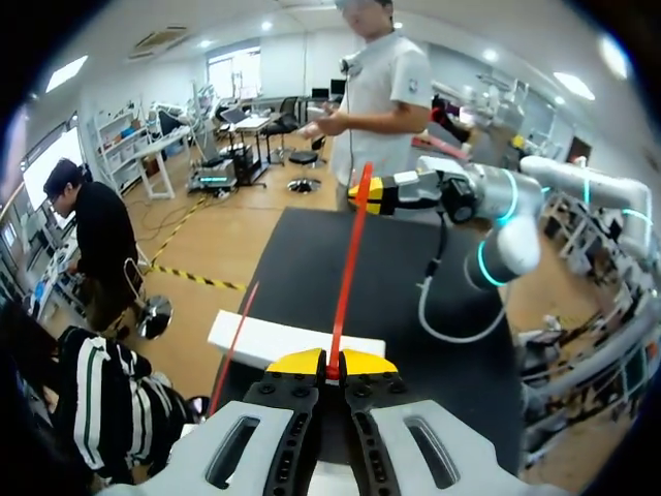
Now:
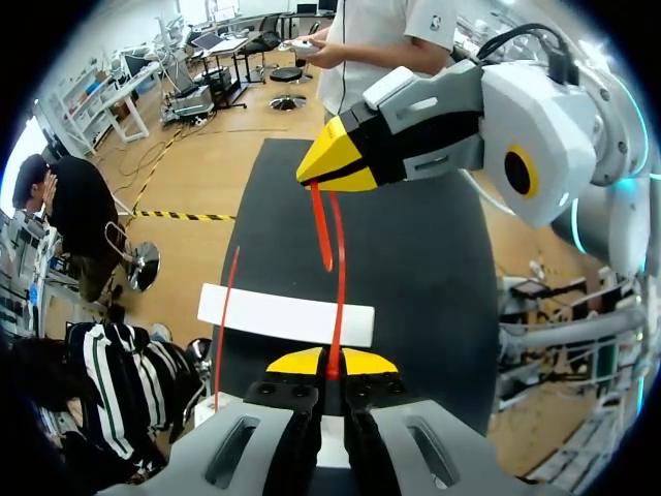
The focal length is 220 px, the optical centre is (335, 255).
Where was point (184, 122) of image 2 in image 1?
[208, 193]
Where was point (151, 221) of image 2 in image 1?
[167, 278]
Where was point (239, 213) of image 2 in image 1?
[260, 261]
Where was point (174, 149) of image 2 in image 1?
[196, 216]
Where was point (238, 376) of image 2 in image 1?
hidden
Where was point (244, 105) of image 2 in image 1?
[264, 185]
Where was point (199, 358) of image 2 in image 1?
[199, 412]
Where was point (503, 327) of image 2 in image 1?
[524, 381]
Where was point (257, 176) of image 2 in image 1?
[277, 236]
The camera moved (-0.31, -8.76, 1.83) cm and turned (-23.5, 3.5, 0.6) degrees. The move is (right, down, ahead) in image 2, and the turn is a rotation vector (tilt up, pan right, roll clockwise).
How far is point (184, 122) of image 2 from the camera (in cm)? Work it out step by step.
Match in image 1: (208, 193)
Lens distortion: too large to triangulate
Depth ≈ 165.0 cm
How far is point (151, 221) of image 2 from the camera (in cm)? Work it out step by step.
Match in image 1: (167, 278)
Lens distortion: too large to triangulate
Depth ≈ 124.2 cm
